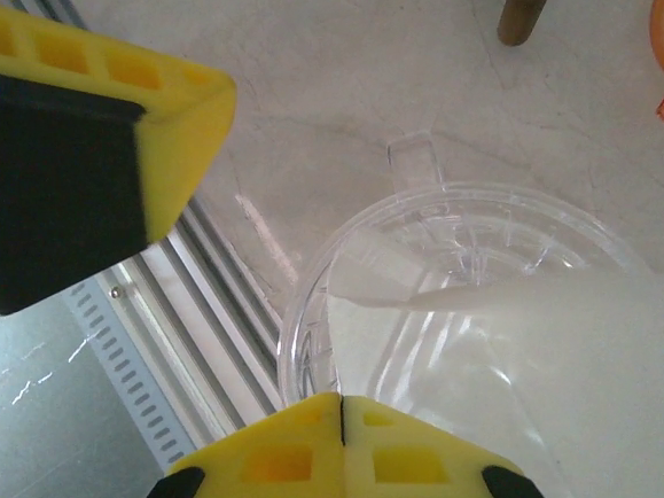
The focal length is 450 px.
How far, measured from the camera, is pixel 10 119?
0.213ft

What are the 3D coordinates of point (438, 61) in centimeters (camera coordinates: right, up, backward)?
(7.0, 12.3, -29.5)

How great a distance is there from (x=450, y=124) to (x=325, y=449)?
10.42 inches

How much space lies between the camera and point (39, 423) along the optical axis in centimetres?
40.4

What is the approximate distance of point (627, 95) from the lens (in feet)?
0.871

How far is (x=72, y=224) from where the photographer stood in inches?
3.37

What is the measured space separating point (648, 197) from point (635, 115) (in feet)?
0.163

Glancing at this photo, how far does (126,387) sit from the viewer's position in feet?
1.240

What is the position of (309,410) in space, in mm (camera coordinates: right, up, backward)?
(-4, -29, -82)

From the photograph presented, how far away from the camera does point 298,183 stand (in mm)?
326

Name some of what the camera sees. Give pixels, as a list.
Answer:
- clear dripper (467, 218)
- coffee filter (547, 398)

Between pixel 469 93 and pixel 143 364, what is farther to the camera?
pixel 143 364

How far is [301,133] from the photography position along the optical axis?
0.324 meters

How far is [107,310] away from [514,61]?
0.362m

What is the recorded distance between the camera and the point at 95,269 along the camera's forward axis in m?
0.099

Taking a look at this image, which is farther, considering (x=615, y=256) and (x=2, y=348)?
(x=2, y=348)

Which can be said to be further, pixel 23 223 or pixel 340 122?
pixel 340 122

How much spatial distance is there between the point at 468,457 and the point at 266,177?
28.8 centimetres
